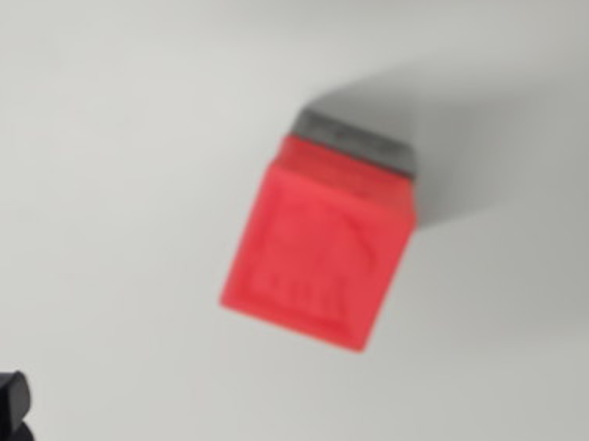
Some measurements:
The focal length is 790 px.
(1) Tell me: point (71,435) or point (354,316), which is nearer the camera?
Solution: point (354,316)
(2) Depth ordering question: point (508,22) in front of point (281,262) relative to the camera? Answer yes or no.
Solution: no
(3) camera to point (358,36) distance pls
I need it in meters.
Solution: 0.353 metres
